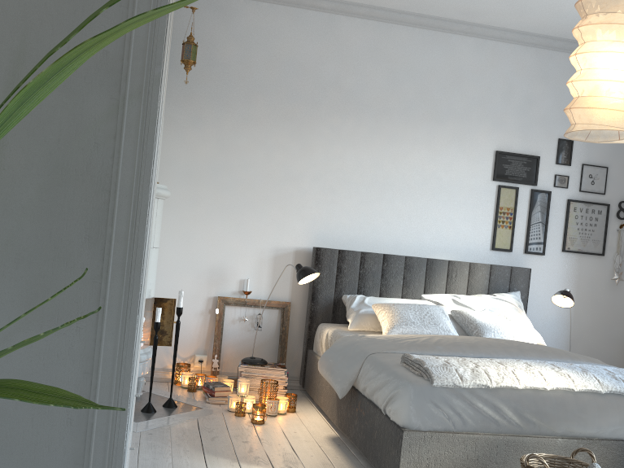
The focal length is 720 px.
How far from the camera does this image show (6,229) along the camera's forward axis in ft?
4.37

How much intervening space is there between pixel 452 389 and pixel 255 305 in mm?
2234

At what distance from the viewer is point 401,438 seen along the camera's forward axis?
3.14 metres

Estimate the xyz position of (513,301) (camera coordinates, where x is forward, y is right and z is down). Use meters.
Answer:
(5.25, 1.47, 0.49)

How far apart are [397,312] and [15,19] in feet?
11.7

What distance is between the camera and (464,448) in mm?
3187

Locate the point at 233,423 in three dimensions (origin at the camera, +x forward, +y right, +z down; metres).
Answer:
(4.12, -0.45, 1.09)

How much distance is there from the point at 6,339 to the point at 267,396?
10.7 ft

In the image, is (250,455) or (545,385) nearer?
(545,385)

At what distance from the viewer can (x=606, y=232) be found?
5749mm

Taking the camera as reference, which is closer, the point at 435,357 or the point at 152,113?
the point at 152,113

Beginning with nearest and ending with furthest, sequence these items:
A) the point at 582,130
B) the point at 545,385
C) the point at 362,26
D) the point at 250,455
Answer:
the point at 582,130 < the point at 545,385 < the point at 250,455 < the point at 362,26

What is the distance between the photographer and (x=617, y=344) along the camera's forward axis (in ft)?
19.1

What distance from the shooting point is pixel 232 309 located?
5.16m

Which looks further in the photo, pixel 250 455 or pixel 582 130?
pixel 250 455

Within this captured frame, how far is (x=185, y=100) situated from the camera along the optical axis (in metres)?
5.07

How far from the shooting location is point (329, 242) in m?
5.30

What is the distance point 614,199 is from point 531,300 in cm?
107

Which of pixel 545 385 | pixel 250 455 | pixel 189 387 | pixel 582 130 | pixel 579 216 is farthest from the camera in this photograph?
pixel 579 216

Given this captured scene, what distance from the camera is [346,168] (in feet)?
17.5

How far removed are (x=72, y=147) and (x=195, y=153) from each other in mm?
3775

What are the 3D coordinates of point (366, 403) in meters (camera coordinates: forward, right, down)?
(3.68, 0.28, 0.87)

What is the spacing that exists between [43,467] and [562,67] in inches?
207
